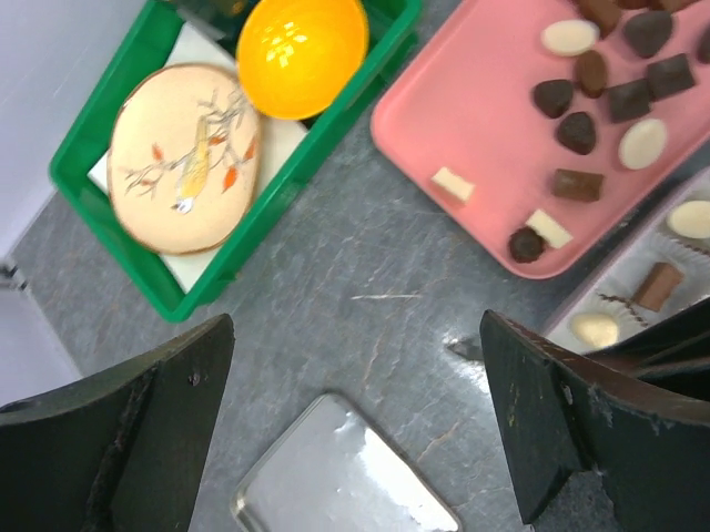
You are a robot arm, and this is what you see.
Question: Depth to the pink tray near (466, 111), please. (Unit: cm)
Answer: The depth is 38.2cm.

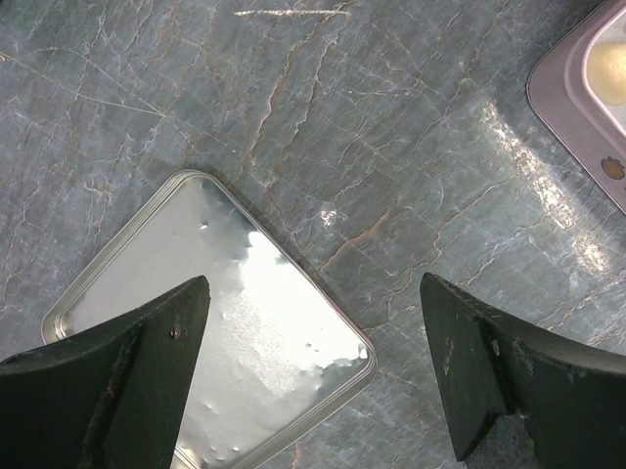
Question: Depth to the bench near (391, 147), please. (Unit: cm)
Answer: The depth is 22.7cm.

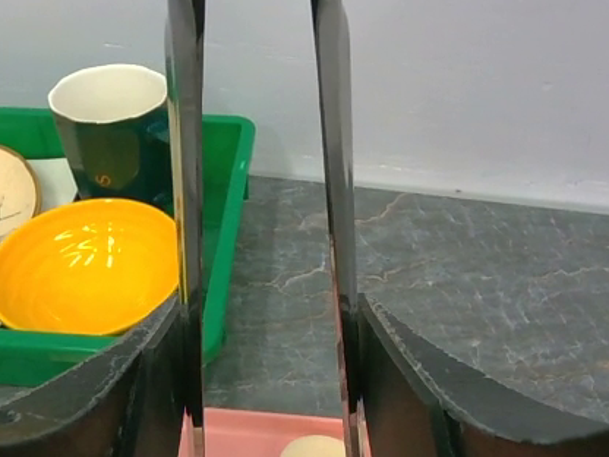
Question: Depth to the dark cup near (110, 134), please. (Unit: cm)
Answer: The depth is 37.5cm.

